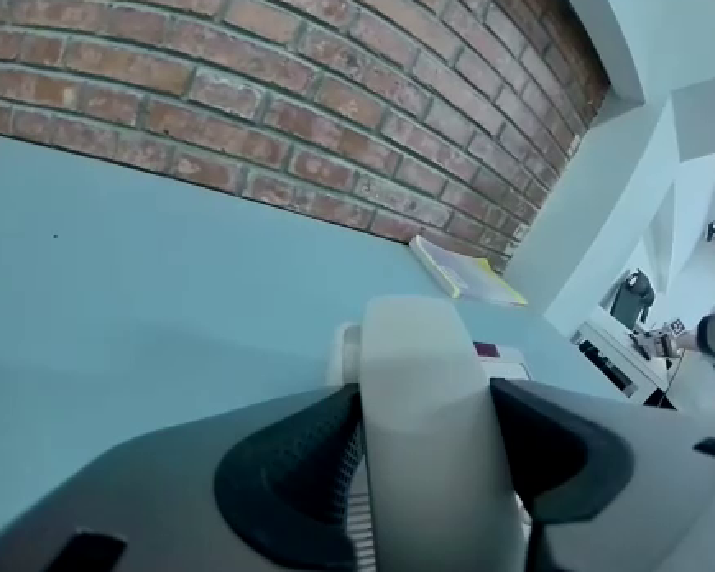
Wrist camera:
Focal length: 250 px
Next, the distance between the white handset at (428, 487) and the spot at pixel (576, 168).
A) 15.8 inches
B) 31.4 inches
Answer: B
distance the spot at pixel (523, 79) and the spot at pixel (293, 101)
A) 18.2 inches
B) 9.4 inches
Answer: A
How far does the white handset at (428, 487) lie from the point of view of this shot?
A) 5.6 inches
B) 2.7 inches
Answer: B
So which is further, the spot at pixel (523, 79) or the spot at pixel (599, 318)?
A) the spot at pixel (523, 79)
B) the spot at pixel (599, 318)
Answer: B
What's the distance to the spot at pixel (576, 168) from the camera position?
A) 18.4 inches
B) 76.3 inches
C) 29.5 inches
D) 47.5 inches
Answer: A
Which has the larger depth value, the spot at pixel (293, 101) or the spot at pixel (617, 206)?
A) the spot at pixel (293, 101)
B) the spot at pixel (617, 206)
Answer: B
What depth does the camera see the spot at pixel (382, 148) at?
A) 15.5 inches
B) 10.9 inches
Answer: A
